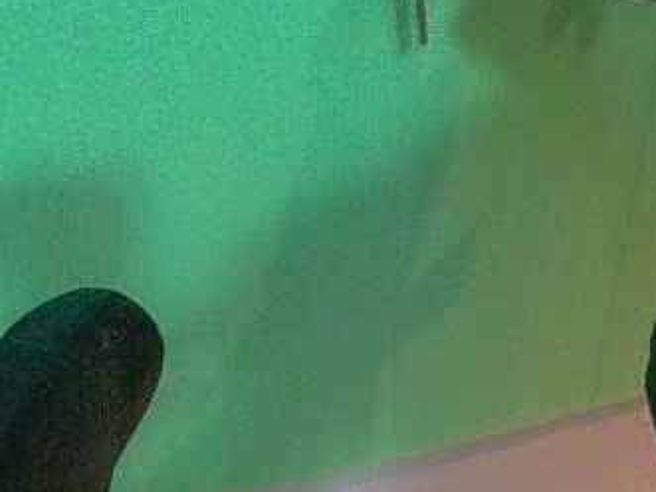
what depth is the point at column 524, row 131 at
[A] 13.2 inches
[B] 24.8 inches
A
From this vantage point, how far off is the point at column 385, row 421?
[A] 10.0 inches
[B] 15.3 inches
B
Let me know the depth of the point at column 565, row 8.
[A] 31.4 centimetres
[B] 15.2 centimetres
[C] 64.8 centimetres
A
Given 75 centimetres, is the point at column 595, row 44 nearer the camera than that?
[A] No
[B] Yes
B
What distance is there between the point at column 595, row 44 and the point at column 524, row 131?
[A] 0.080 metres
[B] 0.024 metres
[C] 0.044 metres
C
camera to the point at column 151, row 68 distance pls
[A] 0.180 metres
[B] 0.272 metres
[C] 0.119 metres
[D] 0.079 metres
B
